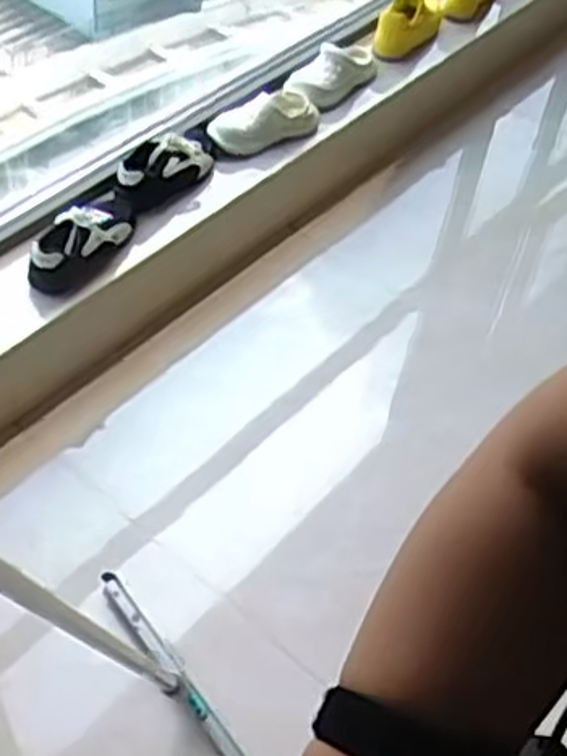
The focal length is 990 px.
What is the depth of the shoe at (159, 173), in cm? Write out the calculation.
Opposite edges: (115, 194), (203, 145)
True size across the line of sight ≈ 18.5 cm
Size in the image = √((203 − 115)² + (194 − 145)²) = 101 px
Distance from the camera = focal length × true size ÷ size in the image = 990 × 18.5 ÷ 101 = 181.3 cm
